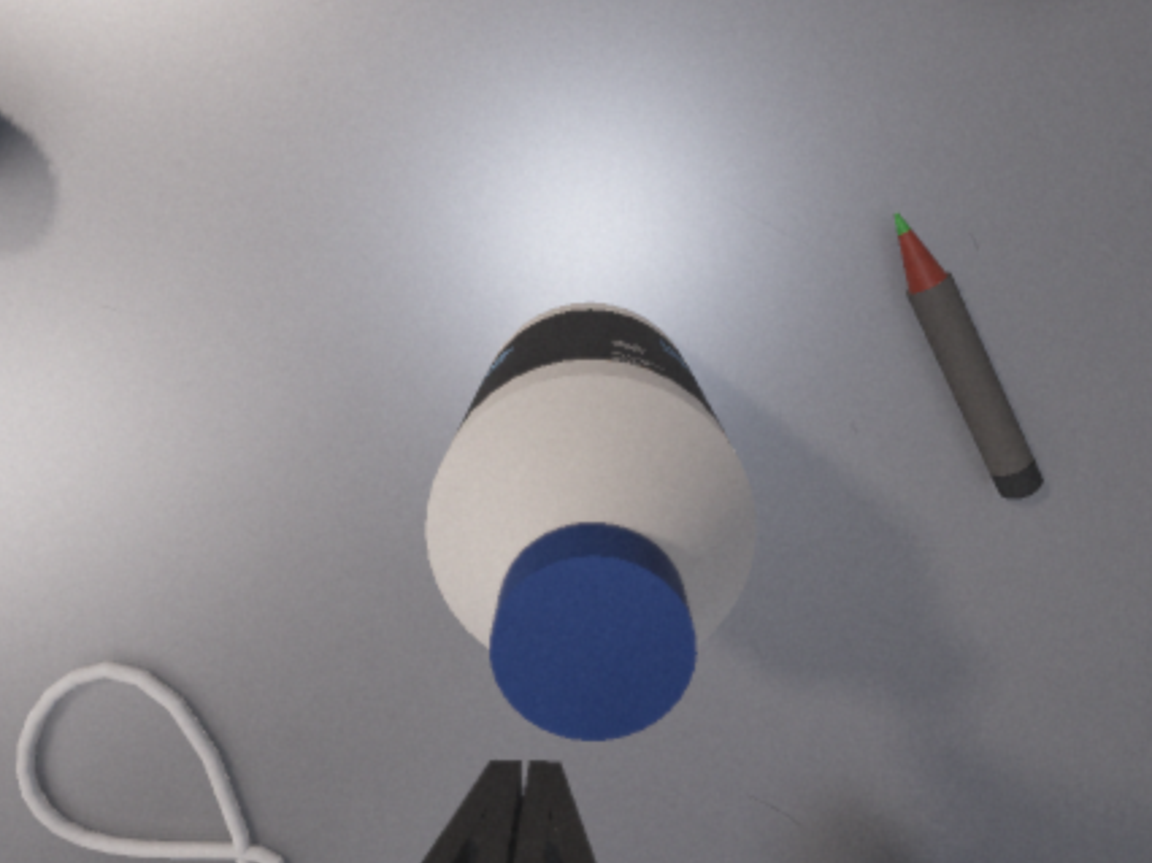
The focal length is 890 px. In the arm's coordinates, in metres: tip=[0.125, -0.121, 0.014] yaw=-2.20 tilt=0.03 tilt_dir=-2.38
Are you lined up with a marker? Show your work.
Marker: at (966, 369)
Going straight down, the gripper lands at: (538, 664)
Offset right in the image ≈ 0.114 m
Offset up in the image ≈ 0.031 m
Image right, in the arm's axes = (cos(yaw), sin(yaw)) = (cos(-2.20), sin(-2.20)) = (-0.589, -0.808)
Image up, in the arm's axes = (-sin(yaw), cos(yaw)) = (0.808, -0.589)
Move = offset right × image right + offset up × image up = 0.114 × (-0.589, -0.808) + 0.031 × (0.808, -0.589) = (-0.042, -0.110) m
Goal = tip + move = (0.125, -0.121) + (-0.042, -0.110) = (0.083, -0.231) m
Length of the move = √((-0.042)² + (-0.110)²) = 0.118 m
Lined up (within 0.02 m)? 0.118 ≥ 0.02, so no
